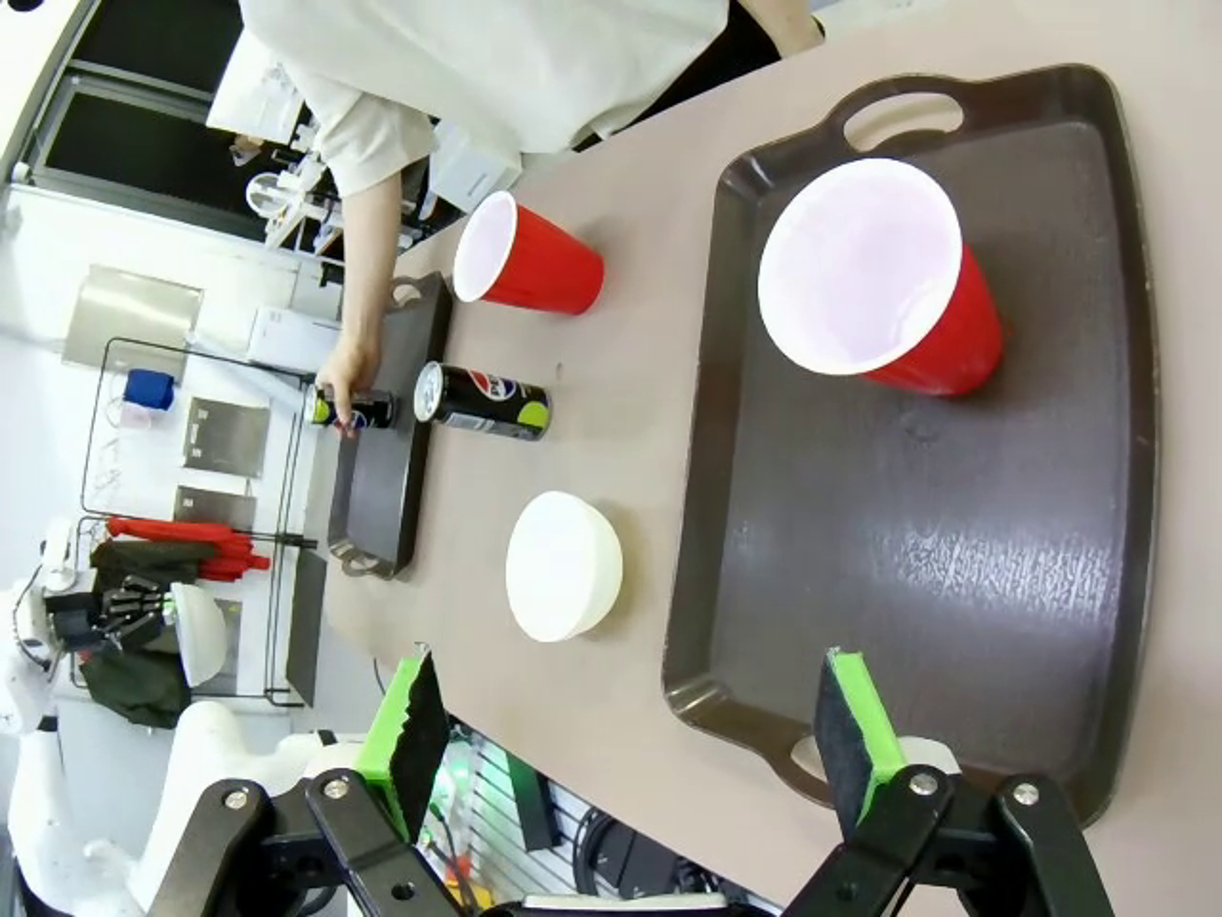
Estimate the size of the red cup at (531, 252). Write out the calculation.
Physical size ≈ 13.1 cm
Opposite edges: (459, 243), (603, 261)
Size in pixels = √((603 - 459)² + (261 - 243)²) = 145 px
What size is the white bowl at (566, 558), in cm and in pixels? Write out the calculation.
Physical size ≈ 10.7 cm
Opposite edges: (564, 493), (564, 639)
Size in pixels = 639 - 493 = 146 px
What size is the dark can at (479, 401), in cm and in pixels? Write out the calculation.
Physical size ≈ 12.3 cm
Opposite edges: (417, 389), (550, 416)
Size in pixels = √((550 - 417)² + (416 - 389)²) = 136 px
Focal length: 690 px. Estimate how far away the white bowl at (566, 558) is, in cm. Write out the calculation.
Depth = focal length · physical size / size in pixels = 690 · 10.7 / 146 = 50.6 cm
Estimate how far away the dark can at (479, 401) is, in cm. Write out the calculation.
Depth = focal length · physical size / size in pixels = 690 · 12.3 / 136 = 62.4 cm
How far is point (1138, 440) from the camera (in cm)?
25.6
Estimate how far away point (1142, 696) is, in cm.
23.9
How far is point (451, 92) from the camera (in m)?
0.640
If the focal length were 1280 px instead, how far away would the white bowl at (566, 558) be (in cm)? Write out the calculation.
Depth = focal length · physical size / size in pixels = 1280 · 10.7 / 146 = 93.8 cm
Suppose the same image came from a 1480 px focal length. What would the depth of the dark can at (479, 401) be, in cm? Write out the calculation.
Depth = focal length · physical size / size in pixels = 1480 · 12.3 / 136 = 133.9 cm
